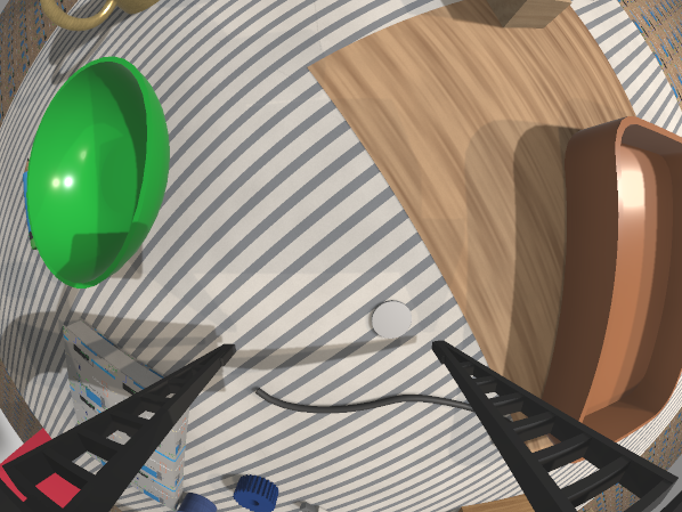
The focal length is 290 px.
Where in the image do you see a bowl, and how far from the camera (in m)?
(97, 171), 0.143 m

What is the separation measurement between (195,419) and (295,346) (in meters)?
0.110

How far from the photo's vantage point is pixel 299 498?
7.17 inches

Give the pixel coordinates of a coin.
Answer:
(391,319)

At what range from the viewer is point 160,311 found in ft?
0.523

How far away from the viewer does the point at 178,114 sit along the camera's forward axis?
5.51 inches

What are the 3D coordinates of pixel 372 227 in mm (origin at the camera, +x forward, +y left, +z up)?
(146, -16, 15)

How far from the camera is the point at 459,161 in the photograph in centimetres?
13.8

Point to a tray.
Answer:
(638,276)

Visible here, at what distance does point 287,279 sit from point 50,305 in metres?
0.245

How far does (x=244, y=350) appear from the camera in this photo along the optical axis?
0.525 feet

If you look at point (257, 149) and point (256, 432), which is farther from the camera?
point (256, 432)

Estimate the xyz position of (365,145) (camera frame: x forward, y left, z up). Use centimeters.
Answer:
(13.9, -1.2, 5.6)

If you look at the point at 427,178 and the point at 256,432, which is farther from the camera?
the point at 256,432

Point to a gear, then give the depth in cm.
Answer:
(257,492), 16.3 cm

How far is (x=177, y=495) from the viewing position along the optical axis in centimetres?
17.7

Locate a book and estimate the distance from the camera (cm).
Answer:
(111,383), 15.0 cm

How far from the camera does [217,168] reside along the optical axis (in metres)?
0.144

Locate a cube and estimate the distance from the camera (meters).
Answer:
(526, 3), 0.092 meters

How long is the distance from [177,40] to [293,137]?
11.7cm

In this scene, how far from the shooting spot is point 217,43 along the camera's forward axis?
0.433 ft

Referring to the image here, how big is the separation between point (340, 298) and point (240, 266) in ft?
0.189

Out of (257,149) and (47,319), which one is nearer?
(257,149)
